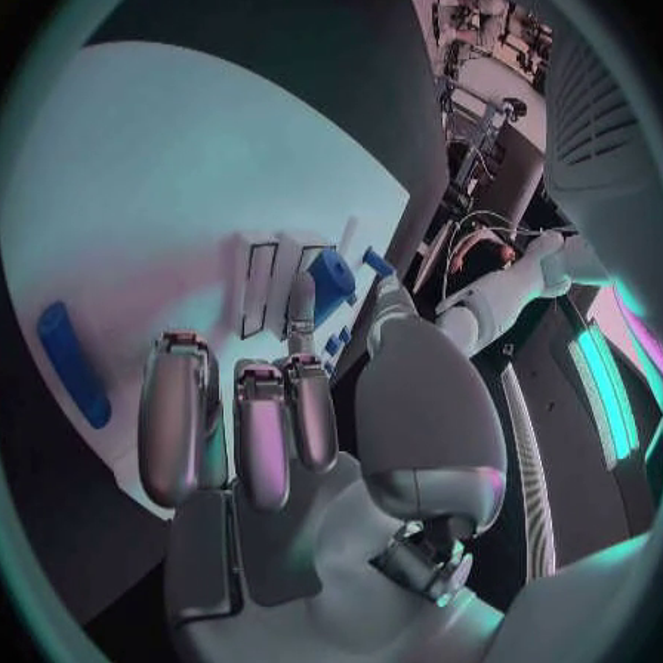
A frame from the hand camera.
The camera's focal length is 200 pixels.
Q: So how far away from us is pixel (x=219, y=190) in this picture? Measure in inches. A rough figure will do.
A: That's 3 inches.
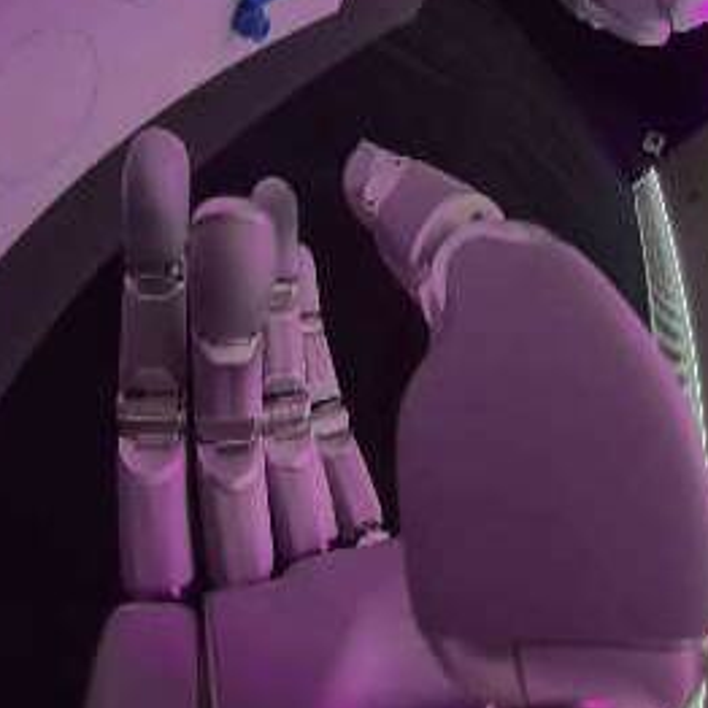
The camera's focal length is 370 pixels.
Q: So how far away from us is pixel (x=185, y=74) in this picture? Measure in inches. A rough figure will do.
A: That's 7 inches.
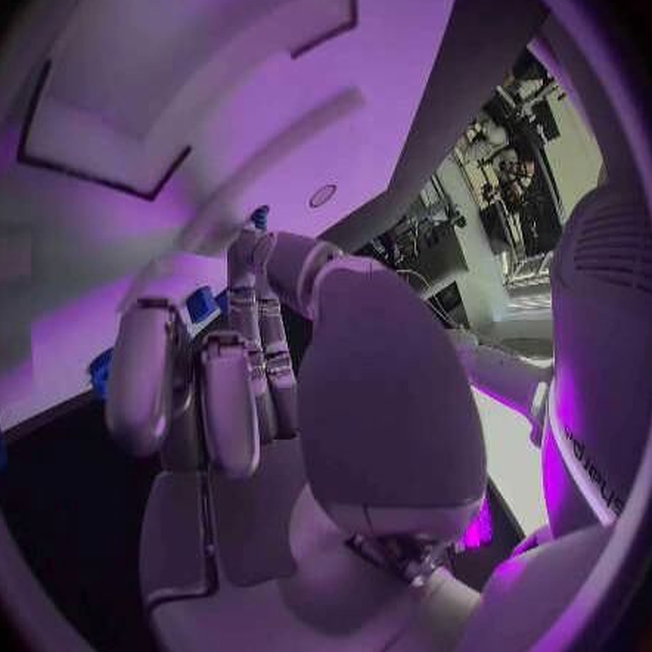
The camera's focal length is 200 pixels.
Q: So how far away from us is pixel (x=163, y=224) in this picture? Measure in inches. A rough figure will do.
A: That's 3 inches.
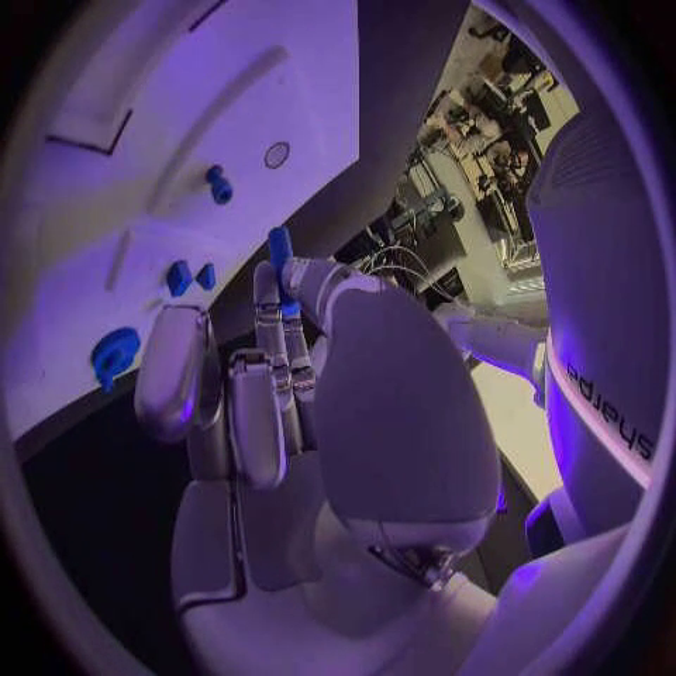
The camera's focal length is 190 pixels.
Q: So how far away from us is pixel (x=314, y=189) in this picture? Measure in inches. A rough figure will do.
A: That's 8 inches.
